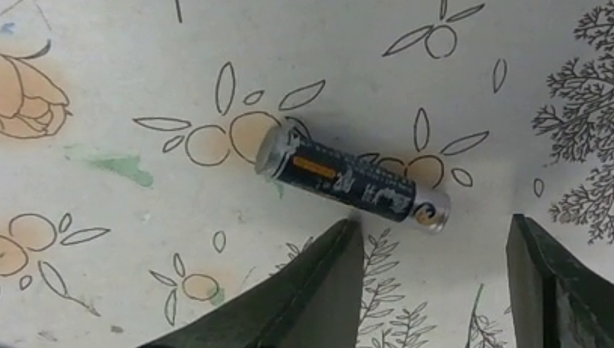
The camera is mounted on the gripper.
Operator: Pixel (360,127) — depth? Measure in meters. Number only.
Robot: 0.135
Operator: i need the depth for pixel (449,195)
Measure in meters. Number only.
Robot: 0.147
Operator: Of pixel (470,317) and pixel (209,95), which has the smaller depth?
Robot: pixel (209,95)
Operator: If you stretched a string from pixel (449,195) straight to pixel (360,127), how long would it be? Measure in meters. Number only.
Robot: 0.028
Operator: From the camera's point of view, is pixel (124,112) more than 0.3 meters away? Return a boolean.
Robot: false
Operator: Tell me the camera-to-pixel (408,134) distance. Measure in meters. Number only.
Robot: 0.137
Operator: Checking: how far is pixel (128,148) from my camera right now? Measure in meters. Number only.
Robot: 0.136
